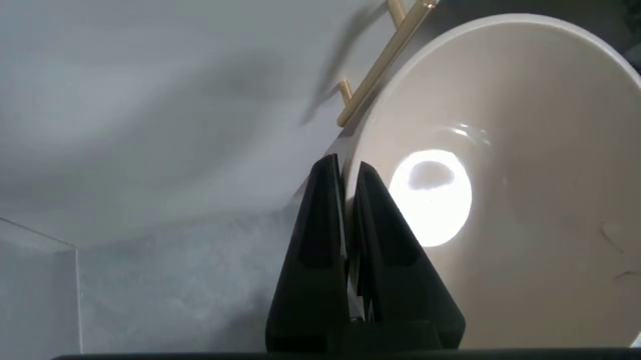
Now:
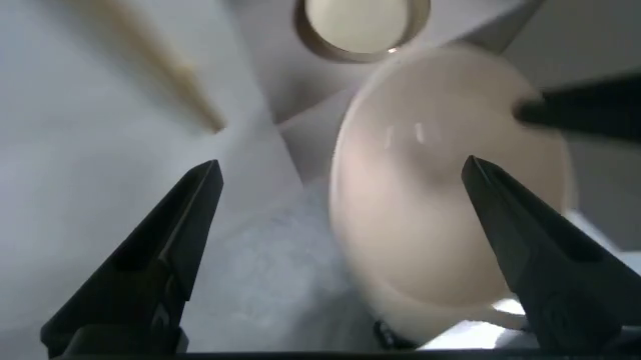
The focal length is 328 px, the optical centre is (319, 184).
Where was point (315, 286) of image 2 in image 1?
[257, 292]
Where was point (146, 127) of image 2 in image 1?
[284, 111]
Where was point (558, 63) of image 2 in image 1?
hidden
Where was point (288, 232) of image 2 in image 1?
[248, 237]
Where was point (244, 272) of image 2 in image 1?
[195, 262]
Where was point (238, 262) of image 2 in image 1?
[192, 251]
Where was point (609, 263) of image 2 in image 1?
on the gripper
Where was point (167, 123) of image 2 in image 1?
[294, 113]
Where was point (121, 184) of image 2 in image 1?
[227, 141]
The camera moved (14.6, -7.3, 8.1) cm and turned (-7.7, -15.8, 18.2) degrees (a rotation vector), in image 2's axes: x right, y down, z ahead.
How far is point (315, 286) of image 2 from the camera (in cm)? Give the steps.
In image 1: (257, 292)
Lens distortion: small
Corrected for the turn = (257, 292) rotated by (7.7, 15.8, -18.2) degrees = (376, 245)
Disparity in x = 376 - 315 = 61 px
Pixels from centre = 376 - 319 = 57 px
Depth = (focal length * move right - pixels from centre * move ahead) / disparity = (328 * 14.6 - 57 * 8.1) / 61 = (4788.8 - 461.7) / 61 = 4327.1 / 61 = 70.9 cm
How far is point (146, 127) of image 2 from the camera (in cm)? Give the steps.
In image 1: (284, 111)
Lens distortion: small
Corrected for the turn = (284, 111) rotated by (7.7, 15.8, -18.2) degrees = (345, 64)
Disparity in x = 345 - 146 = 199 px
Pixels from centre = 345 - 319 = 26 px
Depth = (focal length * move right - pixels from centre * move ahead) / disparity = (328 * 14.6 - 26 * 8.1) / 199 = (4788.8 - 210.6) / 199 = 4578.2 / 199 = 23.0 cm
